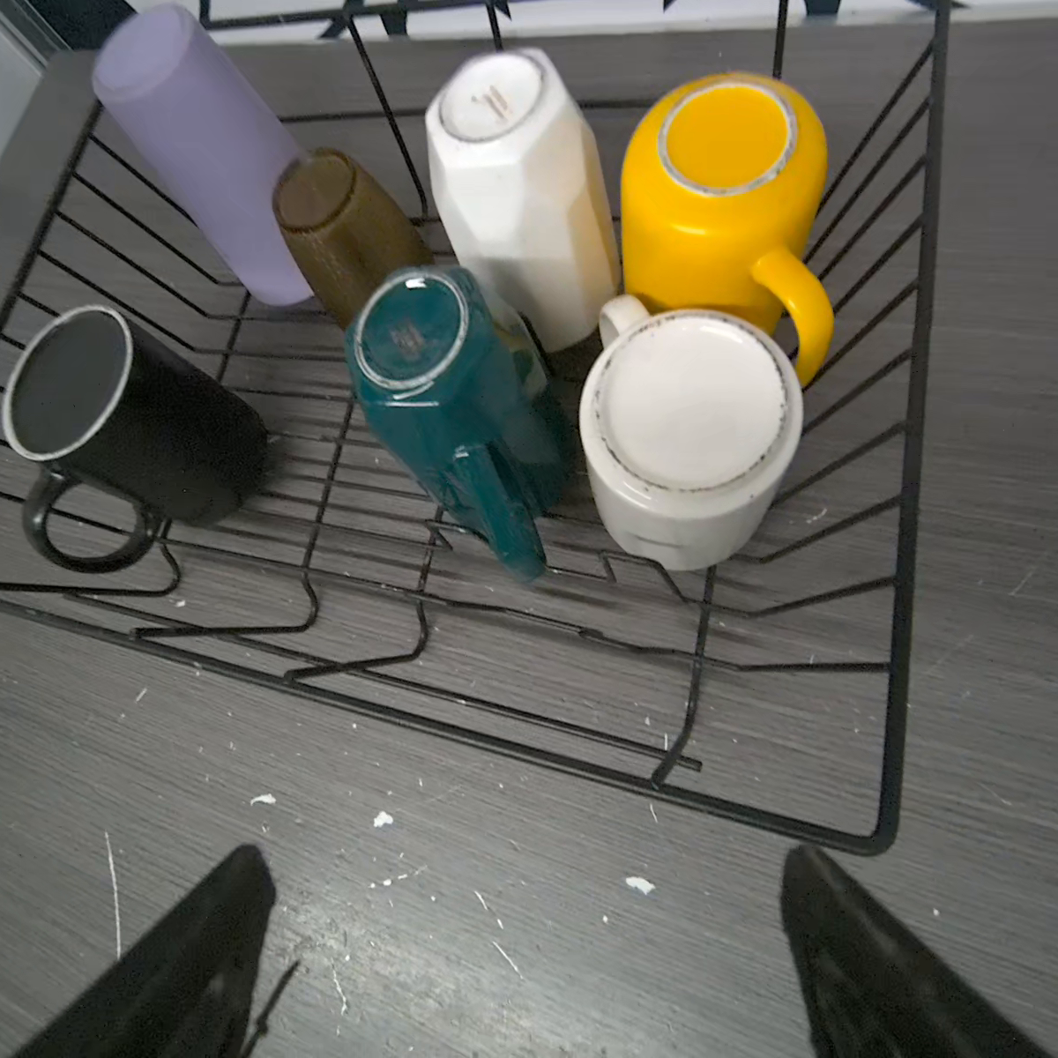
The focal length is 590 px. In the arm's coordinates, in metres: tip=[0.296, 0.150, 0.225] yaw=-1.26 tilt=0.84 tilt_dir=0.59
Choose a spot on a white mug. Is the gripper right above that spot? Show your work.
White mug: at (692, 391)
Going straight down, the gripper lands at: (646, 788)
Offset right in the image ≈ 0.036 m
Offset up in the image ≈ 0.137 m
Image right, in the arm's axes = (cos(yaw), sin(yaw)) = (cos(-1.26), sin(-1.26)) = (0.306, -0.952)
Image up, in the arm's axes = (-sin(yaw), cos(yaw)) = (0.952, 0.306)
Move = offset right × image right + offset up × image up = 0.036 × (0.306, -0.952) + 0.137 × (0.952, 0.306) = (0.141, 0.008) m
New position = tip + move = (0.296, 0.150) + (0.141, 0.008) = (0.437, 0.158) m
Length of the move = √(0.141² + 0.008²) = 0.141 m
Lined up (within 0.02 m)? 0.141 ≥ 0.02, so no
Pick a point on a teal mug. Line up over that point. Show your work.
Teal mug: at (445, 361)
Going straight down, the gripper lands at: (646, 788)
Offset right in the image ≈ -0.049 m
Offset up in the image ≈ 0.142 m
Image right, in the arm's axes = (cos(yaw), sin(yaw)) = (cos(-1.26), sin(-1.26)) = (0.306, -0.952)
Image up, in the arm's axes = (-sin(yaw), cos(yaw)) = (0.952, 0.306)
Move = offset right × image right + offset up × image up = -0.049 × (0.306, -0.952) + 0.142 × (0.952, 0.306) = (0.120, 0.090) m
New position = tip + move = (0.296, 0.150) + (0.120, 0.090) = (0.416, 0.240) m
Length of the move = √(0.120² + 0.090²) = 0.150 m
Lined up before the move (within 0.02 m)? 0.150 ≥ 0.02, so no
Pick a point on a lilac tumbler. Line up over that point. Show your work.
Lilac tumbler: at (198, 122)
Going straight down, the gripper lands at: (646, 788)
Offset right in the image ≈ -0.191 m
Offset up in the image ≈ 0.301 m
Image right, in the arm's axes = (cos(yaw), sin(yaw)) = (cos(-1.26), sin(-1.26)) = (0.306, -0.952)
Image up, in the arm's axes = (-sin(yaw), cos(yaw)) = (0.952, 0.306)
Move = offset right × image right + offset up × image up = -0.191 × (0.306, -0.952) + 0.301 × (0.952, 0.306) = (0.228, 0.274) m
New position = tip + move = (0.296, 0.150) + (0.228, 0.274) = (0.524, 0.424) m
Length of the move = √(0.228² + 0.274²) = 0.356 m
Lined up before the move (within 0.02 m)? 0.356 ≥ 0.02, so no
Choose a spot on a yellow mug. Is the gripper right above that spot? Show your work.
Yellow mug: at (721, 185)
Going straight down, the gripper lands at: (646, 788)
Offset right in the image ≈ 0.053 m
Offset up in the image ≈ 0.206 m
Image right, in the arm's axes = (cos(yaw), sin(yaw)) = (cos(-1.26), sin(-1.26)) = (0.306, -0.952)
Image up, in the arm's axes = (-sin(yaw), cos(yaw)) = (0.952, 0.306)
Move = offset right × image right + offset up × image up = 0.053 × (0.306, -0.952) + 0.206 × (0.952, 0.306) = (0.212, 0.013) m
New position = tip + move = (0.296, 0.150) + (0.212, 0.013) = (0.508, 0.163) m
Length of the move = √(0.212² + 0.013²) = 0.212 m
Lined up (within 0.02 m)? 0.212 ≥ 0.02, so no
